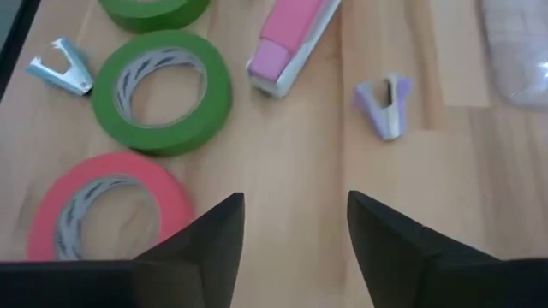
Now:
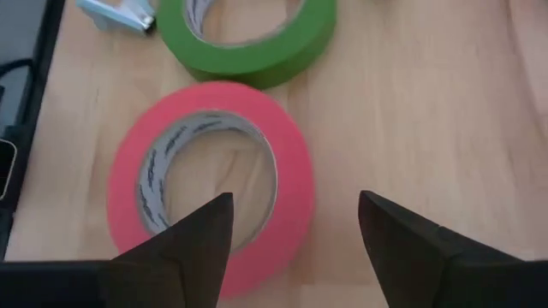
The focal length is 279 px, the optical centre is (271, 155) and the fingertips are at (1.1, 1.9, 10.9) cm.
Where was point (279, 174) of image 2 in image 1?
[160, 228]
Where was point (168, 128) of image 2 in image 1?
[87, 183]
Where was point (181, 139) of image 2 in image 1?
[99, 190]
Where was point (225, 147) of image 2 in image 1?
[133, 198]
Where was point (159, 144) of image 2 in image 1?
[79, 194]
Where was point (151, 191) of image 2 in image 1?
[69, 229]
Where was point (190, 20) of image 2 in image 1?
[119, 100]
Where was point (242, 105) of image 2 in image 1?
[144, 174]
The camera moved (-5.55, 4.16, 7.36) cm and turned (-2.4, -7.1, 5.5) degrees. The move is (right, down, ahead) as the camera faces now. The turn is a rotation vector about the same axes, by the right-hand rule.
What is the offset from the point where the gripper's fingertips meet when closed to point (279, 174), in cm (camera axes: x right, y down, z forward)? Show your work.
In image 1: (160, 228)
Lens distortion: small
Corrected for the turn = (160, 228) rotated by (2.4, 7.1, -5.5) degrees = (206, 221)
Parallax in x = 206 − 279 = -73 px
Pixels from centre = 206 − 271 = -65 px
Depth = (focal length × move right − pixels from centre × move ahead) ÷ parallax = (279 × (-5.55) − (-65) × 7.36) ÷ (-73) = (-1548.45 − (-478.4)) ÷ (-73) = -1070.05 ÷ (-73) = 14.7 cm
Right of the camera = (x − centre x) × depth ÷ focal length = (279 − 271) × 14.7 ÷ 279 = 0.4 cm
Down from the camera = (y − centre y) × depth ÷ focal length = (174 − 155) × 14.7 ÷ 279 = 1.0 cm
From the fingertips = (right, down, depth) − fingertips = (0.4, 1.0, 14.7) − (1.1, 1.9, 10.9) = (-0.7, -0.9, 3.8) cm
Between the fingers? no
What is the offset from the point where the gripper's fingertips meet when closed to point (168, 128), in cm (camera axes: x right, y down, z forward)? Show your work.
In image 1: (87, 183)
Lens distortion: small
Corrected for the turn = (87, 183) rotated by (2.4, 7.1, -5.5) degrees = (136, 184)
Parallax in y = 184 − 128 = 56 px
Pixels from centre = 184 − 155 = 29 px
Depth = (focal length × move down − pixels from centre × move ahead) ÷ parallax = (279 × 4.16 − 29 × 7.36) ÷ 56 = (1160.64 − 213.44) ÷ 56 = 947.2 ÷ 56 = 16.9 cm
Right of the camera = (x − centre x) × depth ÷ focal length = (168 − 271) × 16.9 ÷ 279 = -6.2 cm
Down from the camera = (y − centre y) × depth ÷ focal length = (128 − 155) × 16.9 ÷ 279 = -1.6 cm
From the fingertips = (right, down, depth) − fingertips = (-6.2, -1.6, 16.9) − (1.1, 1.9, 10.9) = (-7.3, -3.5, 6.0) cm
Between the fingers? no
